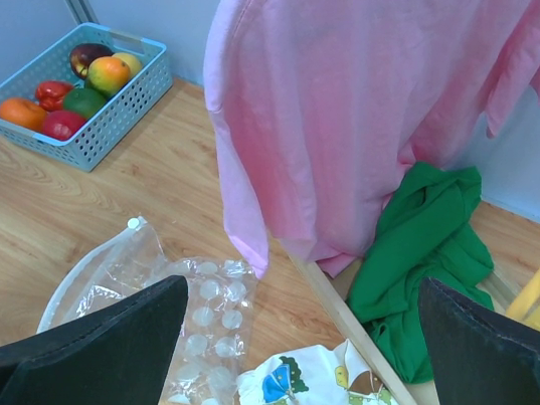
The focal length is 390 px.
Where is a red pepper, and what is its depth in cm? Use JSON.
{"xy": [51, 92], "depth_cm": 73.5}
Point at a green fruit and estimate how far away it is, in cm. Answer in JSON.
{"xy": [84, 102], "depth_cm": 71.5}
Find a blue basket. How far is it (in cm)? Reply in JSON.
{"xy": [86, 148], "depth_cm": 67.0}
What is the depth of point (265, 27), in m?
0.232
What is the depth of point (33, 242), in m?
0.625
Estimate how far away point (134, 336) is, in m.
0.108
